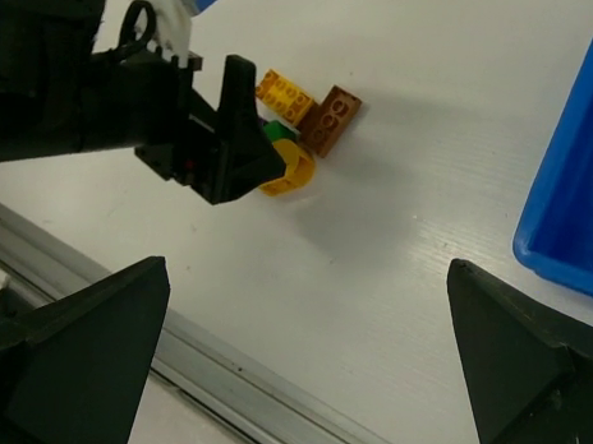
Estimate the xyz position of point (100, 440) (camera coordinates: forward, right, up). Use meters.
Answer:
(0.111, -0.042, -0.047)

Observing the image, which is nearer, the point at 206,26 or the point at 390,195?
the point at 390,195

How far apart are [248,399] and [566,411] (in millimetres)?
414

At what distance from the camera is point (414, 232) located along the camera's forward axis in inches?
15.95

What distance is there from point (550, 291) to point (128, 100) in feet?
1.02

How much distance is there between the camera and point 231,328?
47.6 centimetres

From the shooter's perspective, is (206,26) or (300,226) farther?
(206,26)

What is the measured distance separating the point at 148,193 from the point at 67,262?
0.476ft

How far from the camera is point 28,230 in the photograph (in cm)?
67.0

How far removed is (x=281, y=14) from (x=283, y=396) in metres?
0.38

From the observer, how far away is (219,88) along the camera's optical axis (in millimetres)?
548

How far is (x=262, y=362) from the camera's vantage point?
453mm

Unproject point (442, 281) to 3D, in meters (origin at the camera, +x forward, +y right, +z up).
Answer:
(0.386, 0.114, -0.046)

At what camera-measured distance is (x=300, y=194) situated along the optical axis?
46.7 centimetres

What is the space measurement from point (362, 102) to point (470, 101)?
98 millimetres

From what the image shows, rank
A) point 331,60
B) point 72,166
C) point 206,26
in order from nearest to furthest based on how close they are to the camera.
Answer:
1. point 331,60
2. point 206,26
3. point 72,166

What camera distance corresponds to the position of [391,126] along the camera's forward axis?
17.10 inches

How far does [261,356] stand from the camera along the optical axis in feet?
1.49

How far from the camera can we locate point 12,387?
0.08 meters

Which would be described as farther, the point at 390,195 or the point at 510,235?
the point at 390,195

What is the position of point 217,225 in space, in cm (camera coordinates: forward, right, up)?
(50.9, -7.8, -0.3)

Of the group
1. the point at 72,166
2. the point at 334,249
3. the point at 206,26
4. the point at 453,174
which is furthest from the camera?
the point at 72,166

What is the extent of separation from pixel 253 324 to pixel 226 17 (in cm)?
34.4
